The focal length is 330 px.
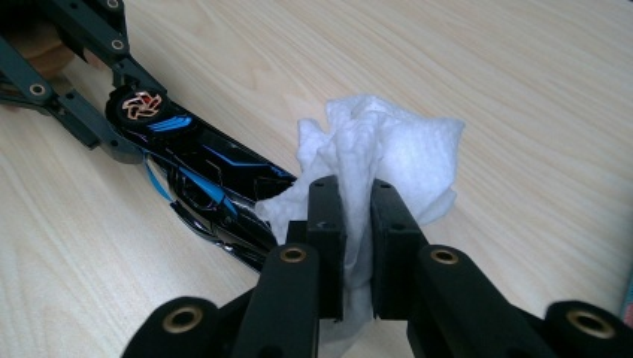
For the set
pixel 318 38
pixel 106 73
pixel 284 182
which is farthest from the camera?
pixel 318 38

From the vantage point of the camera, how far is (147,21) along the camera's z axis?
0.275m

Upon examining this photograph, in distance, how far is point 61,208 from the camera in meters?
0.184

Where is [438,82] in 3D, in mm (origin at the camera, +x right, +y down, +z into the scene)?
(95, -75, 253)

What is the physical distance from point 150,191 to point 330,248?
15.9cm

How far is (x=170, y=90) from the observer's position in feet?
0.773

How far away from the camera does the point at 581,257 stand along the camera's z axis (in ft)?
0.606

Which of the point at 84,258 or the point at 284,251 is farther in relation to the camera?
the point at 84,258

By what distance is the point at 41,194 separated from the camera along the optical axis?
18.8 cm

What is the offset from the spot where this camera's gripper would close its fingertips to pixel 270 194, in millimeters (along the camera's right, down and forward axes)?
(-26, -1, 10)

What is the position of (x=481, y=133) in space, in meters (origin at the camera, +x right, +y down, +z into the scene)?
(0.117, -0.032, 0.229)

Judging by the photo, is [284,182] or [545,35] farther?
[545,35]

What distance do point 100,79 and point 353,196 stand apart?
235 mm

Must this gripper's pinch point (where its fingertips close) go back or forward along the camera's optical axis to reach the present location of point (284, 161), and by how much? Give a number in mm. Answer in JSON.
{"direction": "forward", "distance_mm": 95}

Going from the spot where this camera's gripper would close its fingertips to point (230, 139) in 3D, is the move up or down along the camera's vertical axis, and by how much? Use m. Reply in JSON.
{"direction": "up", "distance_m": 0.023}

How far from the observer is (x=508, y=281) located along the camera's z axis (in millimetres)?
176

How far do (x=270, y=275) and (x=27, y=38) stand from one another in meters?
0.210

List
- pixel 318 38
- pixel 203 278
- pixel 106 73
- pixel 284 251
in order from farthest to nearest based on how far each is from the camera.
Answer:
pixel 318 38
pixel 106 73
pixel 203 278
pixel 284 251

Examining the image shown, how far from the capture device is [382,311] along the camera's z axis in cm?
7.5

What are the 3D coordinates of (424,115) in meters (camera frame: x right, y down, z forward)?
(0.078, -0.046, 0.234)

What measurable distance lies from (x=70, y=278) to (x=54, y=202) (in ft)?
0.164

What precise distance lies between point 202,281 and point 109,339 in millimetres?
47

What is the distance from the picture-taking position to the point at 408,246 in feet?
0.235

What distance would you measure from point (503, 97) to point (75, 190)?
300mm

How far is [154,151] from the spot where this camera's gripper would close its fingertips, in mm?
82

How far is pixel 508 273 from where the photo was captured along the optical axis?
17.8cm

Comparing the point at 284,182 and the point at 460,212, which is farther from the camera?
the point at 460,212
